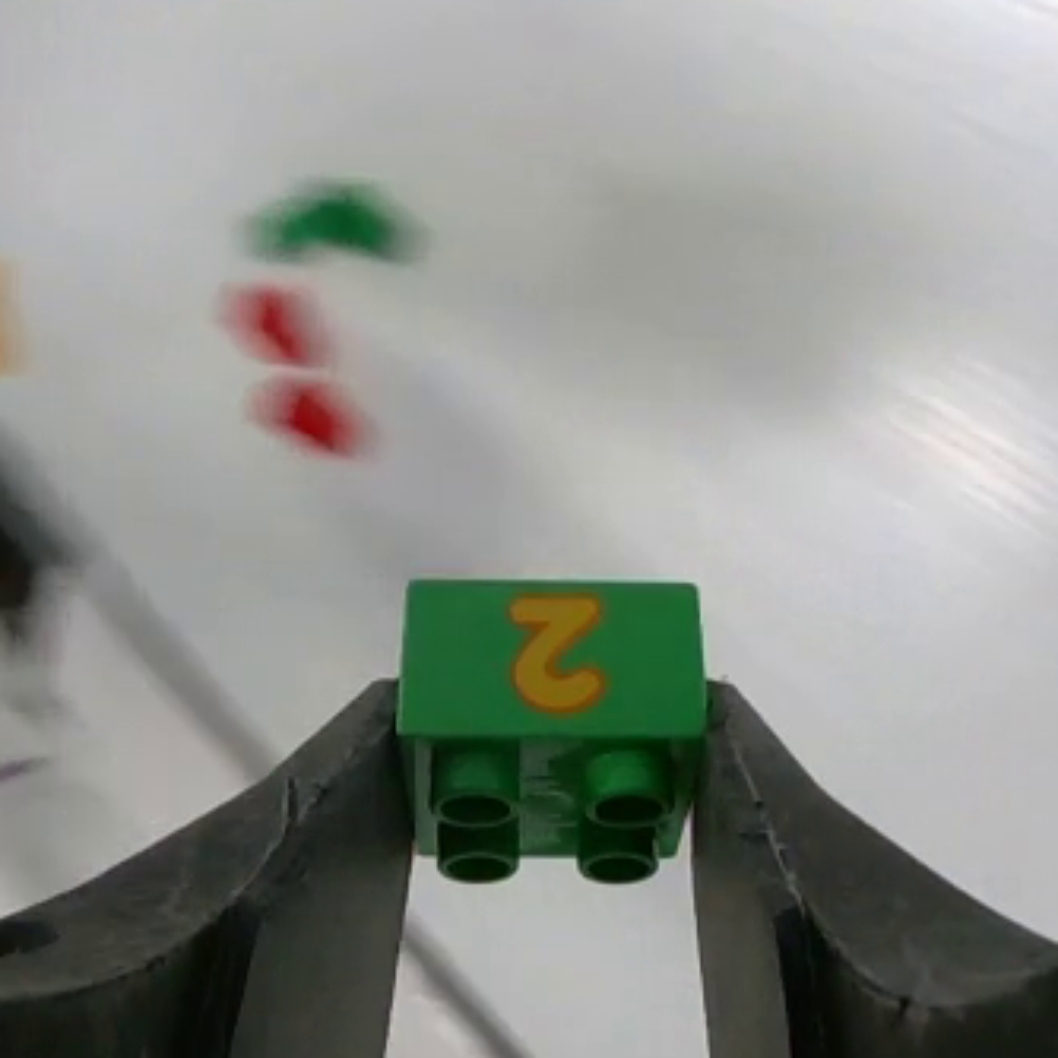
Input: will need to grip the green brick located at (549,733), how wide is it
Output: My estimate is 31 millimeters.
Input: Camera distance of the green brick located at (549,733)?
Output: Its depth is about 126 millimeters.
